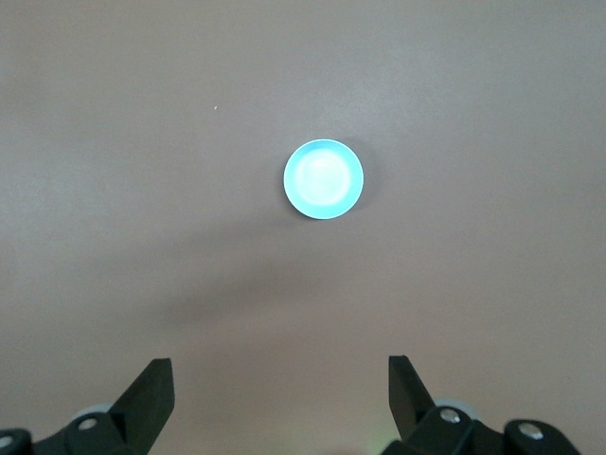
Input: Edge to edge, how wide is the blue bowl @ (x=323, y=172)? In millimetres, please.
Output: My estimate is 124 mm.
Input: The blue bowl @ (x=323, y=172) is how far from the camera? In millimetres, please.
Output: Close to 591 mm.
